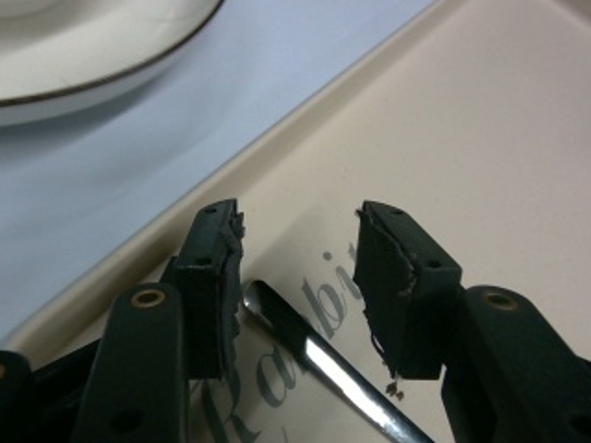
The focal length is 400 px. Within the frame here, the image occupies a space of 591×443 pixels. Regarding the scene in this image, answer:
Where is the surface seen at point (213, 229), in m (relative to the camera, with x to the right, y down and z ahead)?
(-0.017, 0.002, 0.083)

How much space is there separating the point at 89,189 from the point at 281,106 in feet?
0.258

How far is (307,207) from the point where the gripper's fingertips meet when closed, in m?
0.025

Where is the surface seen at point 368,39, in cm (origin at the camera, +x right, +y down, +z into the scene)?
(3.5, -8.8, 19.7)

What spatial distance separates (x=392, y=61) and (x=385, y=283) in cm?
13.2

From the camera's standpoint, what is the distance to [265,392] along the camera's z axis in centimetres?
10.4

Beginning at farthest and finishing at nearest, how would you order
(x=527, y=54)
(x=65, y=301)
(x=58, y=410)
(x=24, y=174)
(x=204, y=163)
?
(x=527, y=54) → (x=204, y=163) → (x=24, y=174) → (x=65, y=301) → (x=58, y=410)

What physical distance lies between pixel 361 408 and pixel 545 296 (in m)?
0.088

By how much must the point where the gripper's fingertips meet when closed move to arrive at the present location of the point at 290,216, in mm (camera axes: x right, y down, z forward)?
(-2, -9, 18)

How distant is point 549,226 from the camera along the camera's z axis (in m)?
0.172

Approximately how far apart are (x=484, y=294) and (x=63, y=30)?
0.486 feet

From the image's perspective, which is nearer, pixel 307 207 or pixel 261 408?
pixel 261 408

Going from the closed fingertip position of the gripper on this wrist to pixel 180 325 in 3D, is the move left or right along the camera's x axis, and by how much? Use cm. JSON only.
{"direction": "left", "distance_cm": 1.8}

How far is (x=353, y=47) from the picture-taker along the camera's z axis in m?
0.191

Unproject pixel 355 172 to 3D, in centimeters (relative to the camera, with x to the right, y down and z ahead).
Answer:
(2.2, -1.8, 15.0)

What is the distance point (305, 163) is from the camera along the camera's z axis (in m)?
0.144

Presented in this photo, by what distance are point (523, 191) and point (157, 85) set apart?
0.155 metres

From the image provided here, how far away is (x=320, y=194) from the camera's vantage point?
0.459ft

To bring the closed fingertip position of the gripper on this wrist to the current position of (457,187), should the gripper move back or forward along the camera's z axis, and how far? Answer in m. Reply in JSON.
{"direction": "forward", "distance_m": 0.051}

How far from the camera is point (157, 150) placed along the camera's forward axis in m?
0.130

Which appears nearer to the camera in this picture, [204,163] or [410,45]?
[204,163]

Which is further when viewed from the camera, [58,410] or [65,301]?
[65,301]

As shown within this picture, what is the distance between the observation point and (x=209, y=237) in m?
0.080

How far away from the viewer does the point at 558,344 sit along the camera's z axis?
0.063 metres

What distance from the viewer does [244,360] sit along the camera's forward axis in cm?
10.6

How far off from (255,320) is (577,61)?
252 millimetres

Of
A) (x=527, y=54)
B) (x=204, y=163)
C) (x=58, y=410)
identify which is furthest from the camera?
(x=527, y=54)
